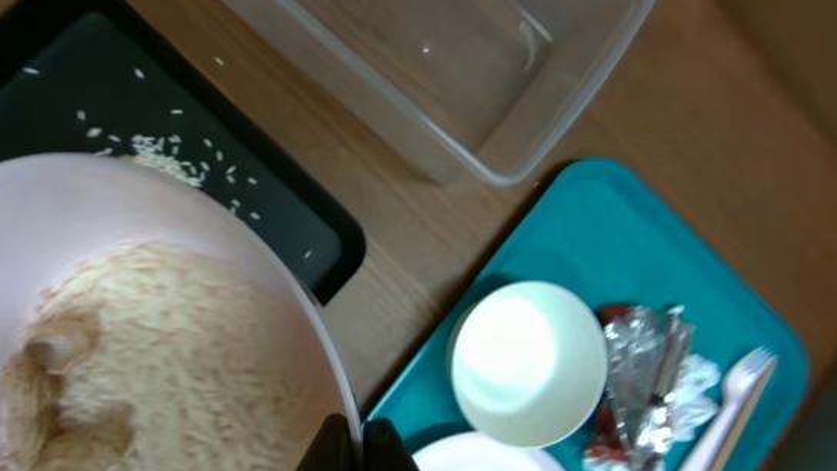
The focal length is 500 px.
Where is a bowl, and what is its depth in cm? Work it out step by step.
Location: (530, 345)
Edge pixels: (522, 446), (535, 281)
Apparent span = √((535 − 522)² + (446 − 281)²) = 166 px
Real span ≈ 12.0 cm
Depth = focal length × real span ÷ apparent span = 500 × 12.0 ÷ 166 = 36.1 cm
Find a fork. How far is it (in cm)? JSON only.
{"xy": [759, 360], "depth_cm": 44.5}
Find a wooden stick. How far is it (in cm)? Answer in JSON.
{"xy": [751, 399], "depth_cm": 44.2}
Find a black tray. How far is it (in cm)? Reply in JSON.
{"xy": [71, 34], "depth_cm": 34.0}
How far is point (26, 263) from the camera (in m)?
0.130
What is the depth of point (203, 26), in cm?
35.9
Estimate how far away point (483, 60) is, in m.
0.403
